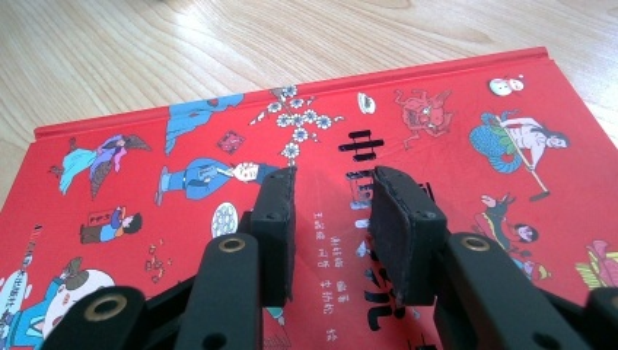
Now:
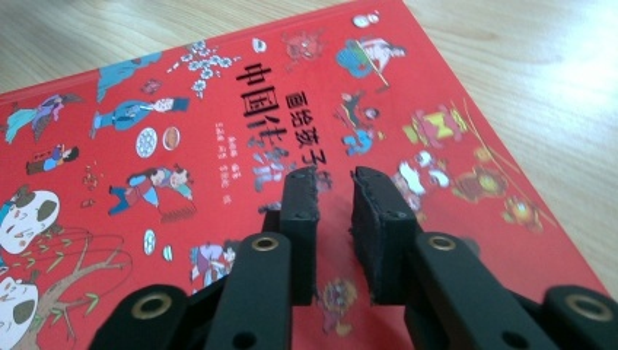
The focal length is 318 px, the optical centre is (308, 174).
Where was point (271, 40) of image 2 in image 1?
[382, 98]
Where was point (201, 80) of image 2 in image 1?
[294, 144]
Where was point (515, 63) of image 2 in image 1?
out of view
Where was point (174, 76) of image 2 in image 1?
[258, 132]
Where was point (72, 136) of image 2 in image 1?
[134, 197]
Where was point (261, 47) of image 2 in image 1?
[369, 106]
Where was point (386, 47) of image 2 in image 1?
[540, 131]
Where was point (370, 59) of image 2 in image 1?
[518, 146]
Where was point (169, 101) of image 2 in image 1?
[253, 167]
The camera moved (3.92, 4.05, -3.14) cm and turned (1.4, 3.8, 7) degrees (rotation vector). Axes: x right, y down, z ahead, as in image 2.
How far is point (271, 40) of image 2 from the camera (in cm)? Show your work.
Match in image 1: (382, 98)
Lens distortion: small
Corrected for the turn = (382, 98) rotated by (-1.4, -3.8, -7) degrees = (351, 100)
Disparity in x = 351 - 271 = 80 px
Pixels from centre = 351 - 308 = 43 px
Depth = (focal length * move right - pixels from centre * move ahead) / disparity = (318 * 3.92 - 43 * (-3.14)) / 80 = (1246.56 - (-135.02)) / 80 = 1381.58 / 80 = 17.3 cm
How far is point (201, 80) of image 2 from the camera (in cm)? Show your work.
Match in image 1: (294, 144)
Lens distortion: small
Corrected for the turn = (294, 144) rotated by (-1.4, -3.8, -7) degrees = (270, 155)
Disparity in y = 155 - 80 = 75 px
Pixels from centre = 155 - 174 = -19 px
Depth = (focal length * move down - pixels from centre * move ahead) / disparity = (318 * 4.05 - (-19) * (-3.14)) / 75 = (1287.9 - 59.66) / 75 = 1228.24 / 75 = 16.4 cm
